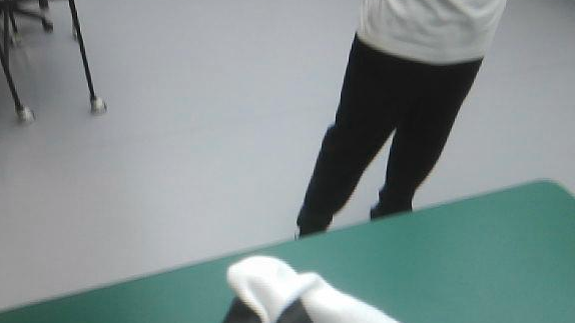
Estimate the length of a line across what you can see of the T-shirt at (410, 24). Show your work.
Actual size ≈ 34.5 cm
Edges: (360, 24), (497, 24)
Size in the image = 497 - 360 = 137 px
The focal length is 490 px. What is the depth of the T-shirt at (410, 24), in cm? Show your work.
Depth = focal length × actual size / size in the image = 490 × 34.5 / 137 = 123.4 cm
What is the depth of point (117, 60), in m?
3.13
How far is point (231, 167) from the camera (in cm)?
234.4
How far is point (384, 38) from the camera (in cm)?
127.3
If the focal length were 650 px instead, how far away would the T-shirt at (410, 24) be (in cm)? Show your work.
Depth = focal length × actual size / size in the image = 650 × 34.5 / 137 = 163.7 cm
